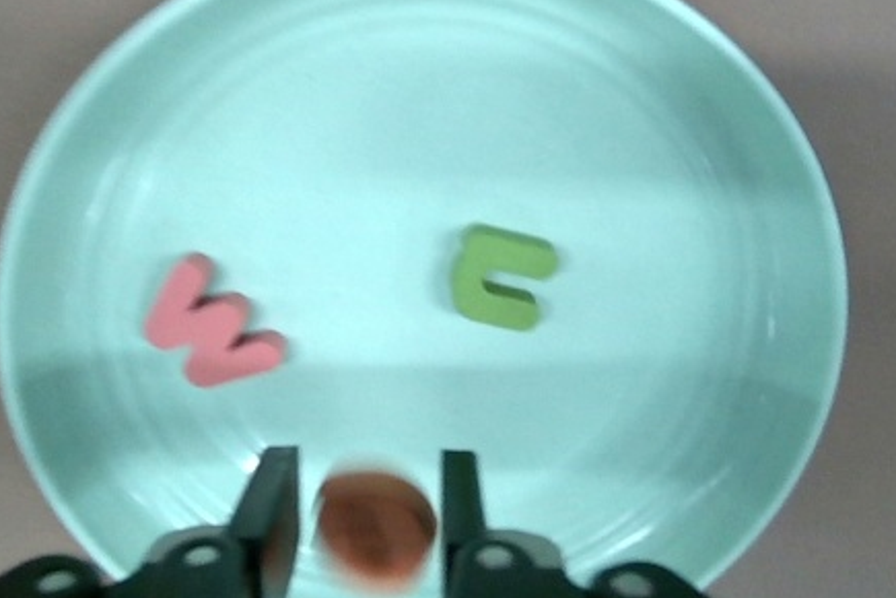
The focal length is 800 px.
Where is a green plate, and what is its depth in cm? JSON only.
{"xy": [353, 97], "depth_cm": 18.9}
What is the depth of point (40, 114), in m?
0.19
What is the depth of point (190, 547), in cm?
12.0
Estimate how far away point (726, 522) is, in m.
0.21
